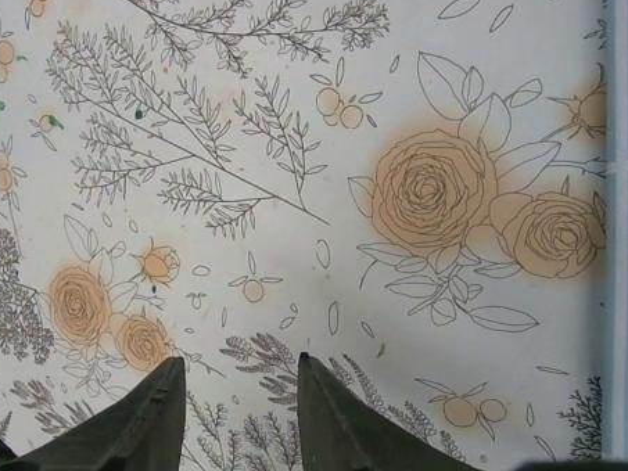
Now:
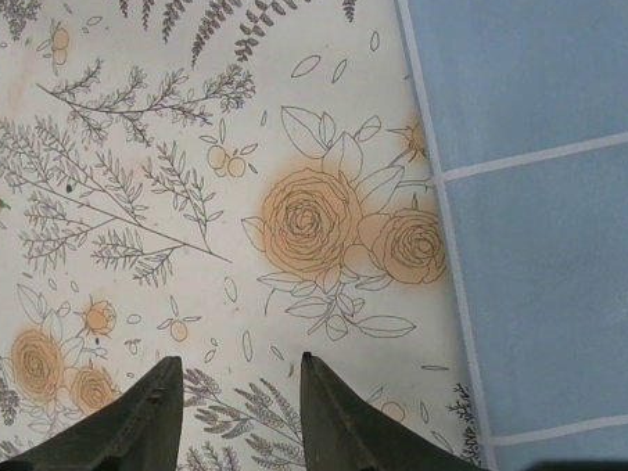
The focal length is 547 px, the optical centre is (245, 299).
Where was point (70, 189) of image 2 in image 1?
[139, 115]
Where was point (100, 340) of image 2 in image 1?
[158, 288]
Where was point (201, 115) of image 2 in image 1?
[316, 50]
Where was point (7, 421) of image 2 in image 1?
[38, 360]
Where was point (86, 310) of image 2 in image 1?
[145, 254]
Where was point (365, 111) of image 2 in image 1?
[524, 72]
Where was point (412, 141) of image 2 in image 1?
[577, 115]
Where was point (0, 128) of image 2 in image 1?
[60, 32]
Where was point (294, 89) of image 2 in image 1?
[439, 33]
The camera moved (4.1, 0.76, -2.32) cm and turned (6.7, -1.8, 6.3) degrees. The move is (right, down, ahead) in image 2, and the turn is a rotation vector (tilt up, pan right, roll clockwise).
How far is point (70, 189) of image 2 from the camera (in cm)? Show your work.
Same point in image 1: (139, 115)
Lens distortion: small
Corrected for the turn = (139, 115) rotated by (-6.7, 1.8, -6.3) degrees = (144, 196)
Parallax in x = 144 - 70 = 74 px
Pixels from centre = 144 - 245 = -101 px
Depth = (focal length · move right - pixels from centre · move ahead) / parallax = (547 · 4.1 - (-101) · (-2.32)) / 74 = (2242.7 - 234.32) / 74 = 2008.38 / 74 = 27.1 cm
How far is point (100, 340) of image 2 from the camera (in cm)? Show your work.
Same point in image 1: (158, 288)
Lens distortion: small
Corrected for the turn = (158, 288) rotated by (-6.7, 1.8, -6.3) degrees = (178, 361)
Parallax in x = 178 - 100 = 78 px
Pixels from centre = 178 - 245 = -67 px
Depth = (focal length · move right - pixels from centre · move ahead) / parallax = (547 · 4.1 - (-67) · (-2.32)) / 78 = (2242.7 - 155.44) / 78 = 2087.26 / 78 = 26.8 cm
